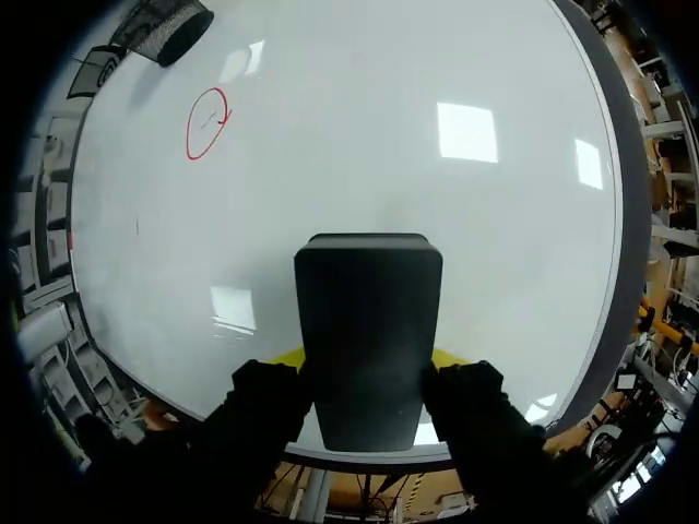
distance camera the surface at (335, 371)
Roughly 82 millimeters.
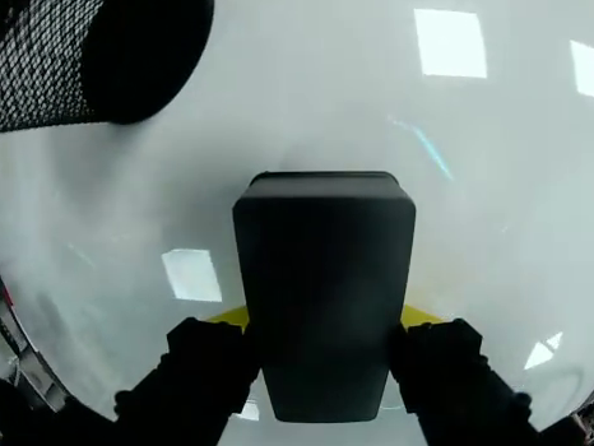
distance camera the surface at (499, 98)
Roughly 74 millimeters.
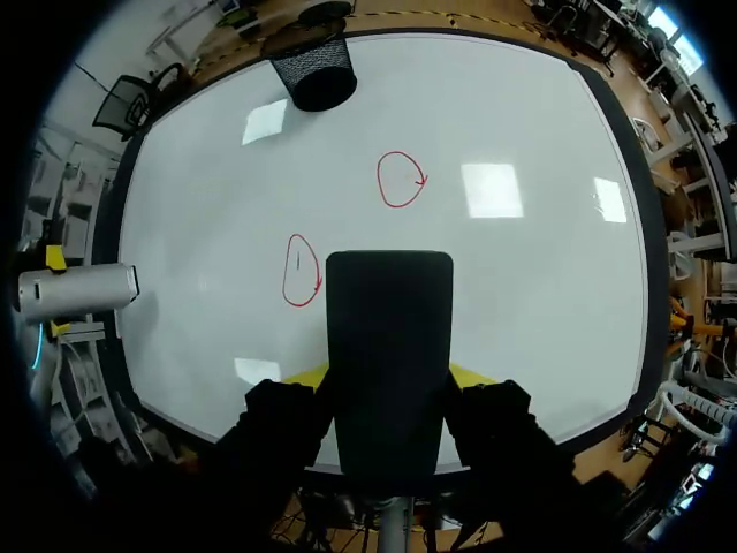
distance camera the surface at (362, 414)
Roughly 95 millimeters.
